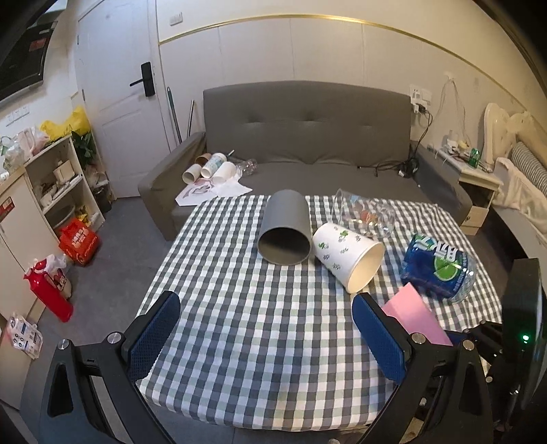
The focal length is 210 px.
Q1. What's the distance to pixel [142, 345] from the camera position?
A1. approx. 6.4 cm

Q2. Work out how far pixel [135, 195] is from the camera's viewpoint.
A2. approx. 161.1 cm

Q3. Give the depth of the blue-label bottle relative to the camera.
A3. approx. 19.9 cm

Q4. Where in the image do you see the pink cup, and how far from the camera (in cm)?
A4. [414, 317], 15.8 cm

